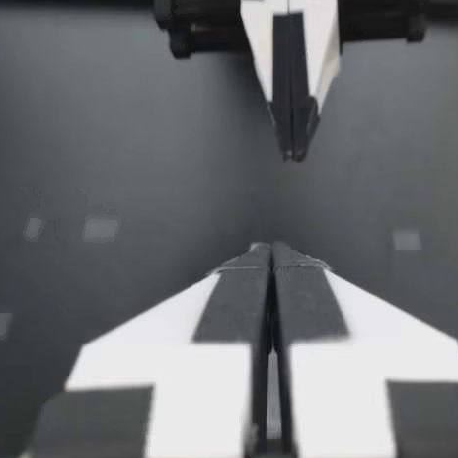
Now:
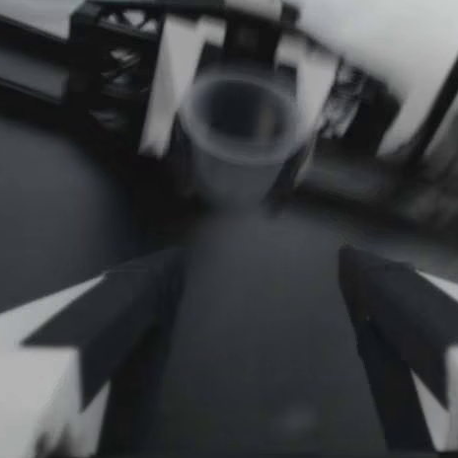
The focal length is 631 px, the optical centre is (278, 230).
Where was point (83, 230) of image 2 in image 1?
[200, 101]
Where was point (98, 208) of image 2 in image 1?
[209, 78]
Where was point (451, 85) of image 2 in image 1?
out of view
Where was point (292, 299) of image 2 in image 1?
[398, 128]
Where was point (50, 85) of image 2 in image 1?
out of view
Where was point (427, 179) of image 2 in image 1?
out of view
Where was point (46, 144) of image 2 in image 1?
[151, 26]
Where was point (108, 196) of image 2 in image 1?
[215, 64]
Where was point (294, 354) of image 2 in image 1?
[405, 179]
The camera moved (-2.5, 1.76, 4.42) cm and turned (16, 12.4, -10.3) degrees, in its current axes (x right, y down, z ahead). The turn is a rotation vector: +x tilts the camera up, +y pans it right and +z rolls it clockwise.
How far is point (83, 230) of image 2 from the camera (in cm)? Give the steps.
Same point in image 1: (200, 101)
Lens distortion: small
With the camera's turn undone = (200, 101) rotated by (-16, -12.4, 10.3) degrees = (68, 252)
Disparity in y = 252 − 230 = 22 px
Pixels from centre = 252 − 230 = 22 px
Depth = (focal length × move down − pixels from centre × move ahead) ÷ disparity = (631 × 1.76 − 22 × 4.42) ÷ 22 = (1110.56 − 97.24) ÷ 22 = 1013.32 ÷ 22 = 46.1 cm
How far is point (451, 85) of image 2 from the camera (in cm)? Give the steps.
Same point in image 1: out of view, so can't triangulate
Depth ≈ 75.9 cm
